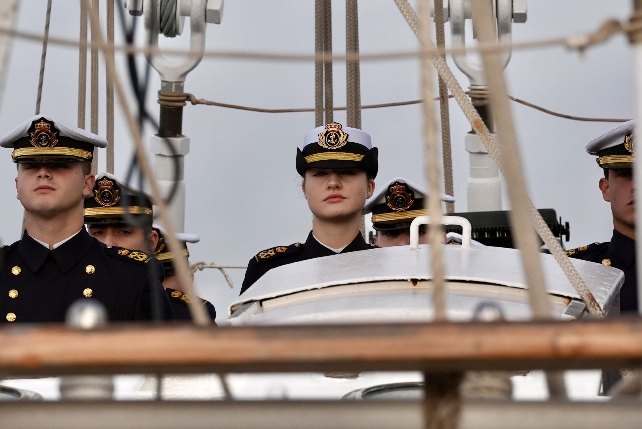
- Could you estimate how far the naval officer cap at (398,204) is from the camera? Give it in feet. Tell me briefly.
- Somewhere near 16.0 feet.
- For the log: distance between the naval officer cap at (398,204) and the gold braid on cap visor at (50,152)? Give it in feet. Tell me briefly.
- It comes to 4.2 feet.
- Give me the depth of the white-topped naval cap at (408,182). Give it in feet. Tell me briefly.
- Roughly 16.3 feet from the viewpoint.
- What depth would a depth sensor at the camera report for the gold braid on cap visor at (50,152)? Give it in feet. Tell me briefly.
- Approximately 13.4 feet.
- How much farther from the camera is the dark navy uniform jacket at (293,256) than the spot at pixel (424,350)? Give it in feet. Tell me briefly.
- Around 7.1 feet, I think.
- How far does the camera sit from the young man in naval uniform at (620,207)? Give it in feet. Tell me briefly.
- I'd estimate 13.7 feet.
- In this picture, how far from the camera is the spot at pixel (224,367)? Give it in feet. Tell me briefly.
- 7.6 feet.
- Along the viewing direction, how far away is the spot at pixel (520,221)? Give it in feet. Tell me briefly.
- The spot at pixel (520,221) sits about 8.0 feet away.
